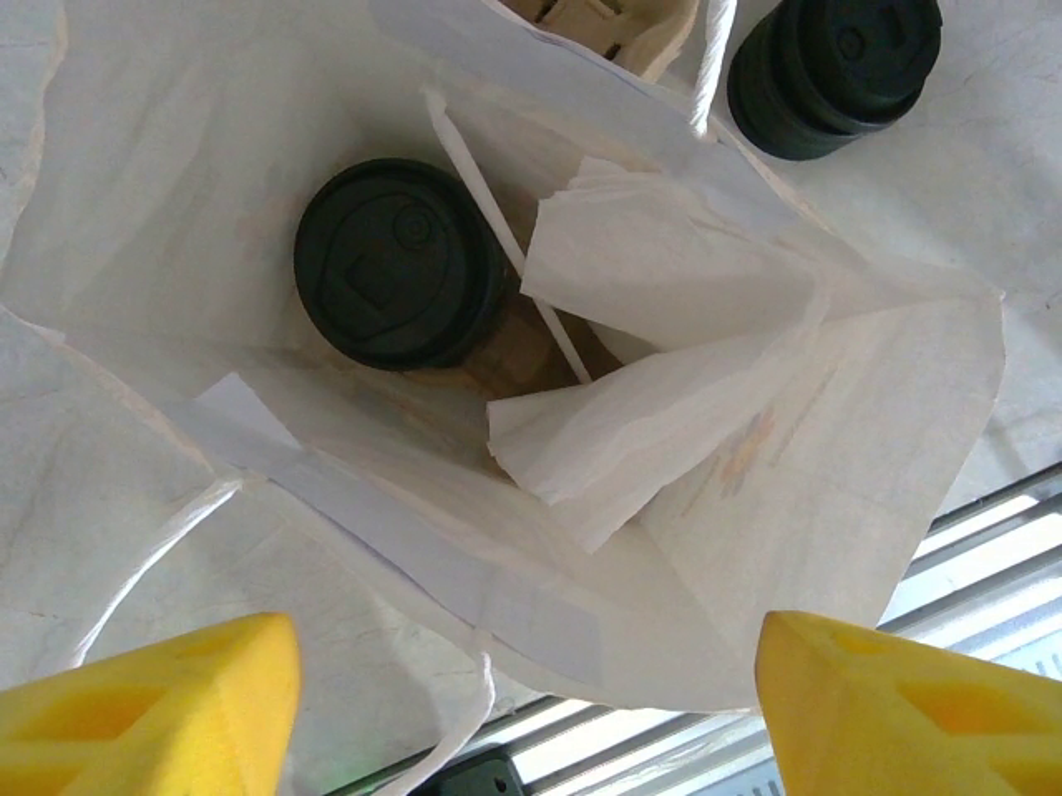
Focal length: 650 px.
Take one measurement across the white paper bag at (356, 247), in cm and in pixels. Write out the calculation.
Actual size ≈ 22.2 cm
Endpoints: (58, 71), (903, 570)
Apparent size = sqrt((903 - 58)^2 + (570 - 71)^2) = 981 px
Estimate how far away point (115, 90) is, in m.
0.162
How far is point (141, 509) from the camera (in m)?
0.409
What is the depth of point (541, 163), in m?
0.236
